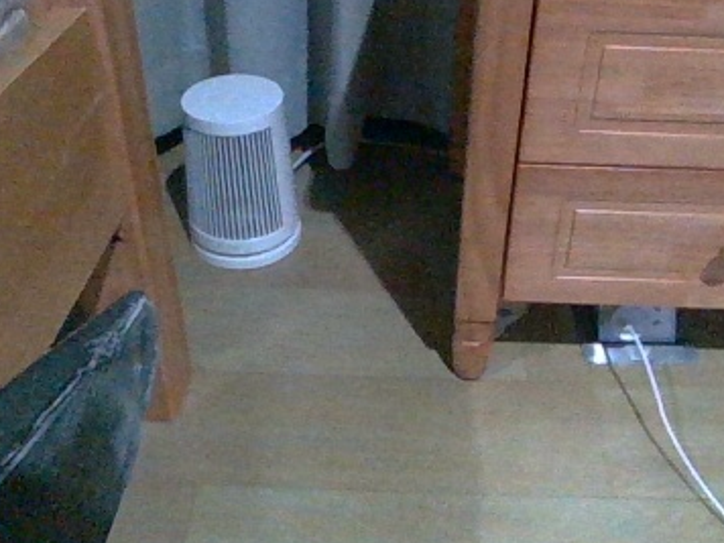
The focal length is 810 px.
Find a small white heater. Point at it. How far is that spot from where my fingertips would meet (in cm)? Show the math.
Where the fingertips would meet: pixel (476, 329), depth ≈ 10.2 cm
Small white heater: pixel (247, 226), depth ≈ 91.7 cm
Ahead = object depth - fingertip depth = 91.7 - 10.2 = 81.5 cm
Right of the fingertips ≈ -18.8 cm
Down from the fingertips ≈ 5.6 cm
Total distance = √(ahead² + right² + down²) = √(81.5² + (-18.8)² + 5.6²) = 83.8 cm
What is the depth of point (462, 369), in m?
0.78
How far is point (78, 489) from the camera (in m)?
0.08
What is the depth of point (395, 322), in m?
0.87
